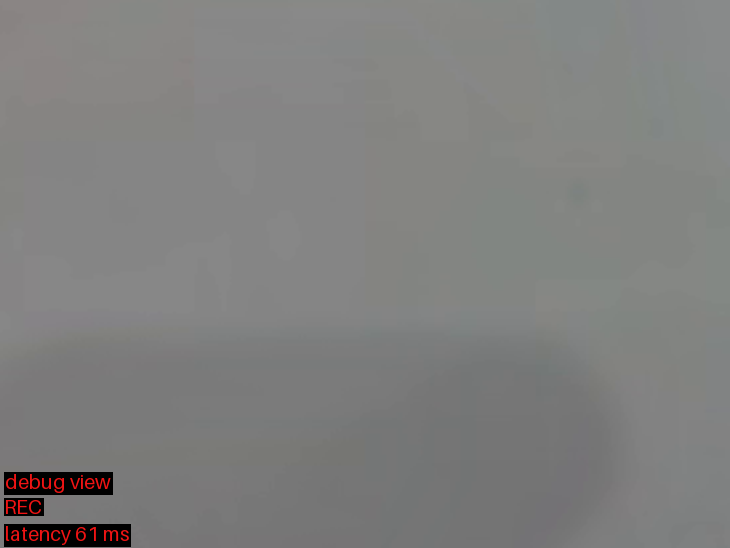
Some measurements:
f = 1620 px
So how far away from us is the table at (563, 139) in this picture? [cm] 29.6 centimeters
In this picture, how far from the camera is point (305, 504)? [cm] 26.2 centimeters
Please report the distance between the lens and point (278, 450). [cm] 26.6 centimeters
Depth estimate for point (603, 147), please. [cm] 29.5 centimeters
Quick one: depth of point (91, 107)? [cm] 29.7 centimeters
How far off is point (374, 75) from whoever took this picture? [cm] 30.2 centimeters
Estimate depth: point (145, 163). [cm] 29.2 centimeters
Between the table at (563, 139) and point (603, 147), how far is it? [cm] 0.7 centimeters
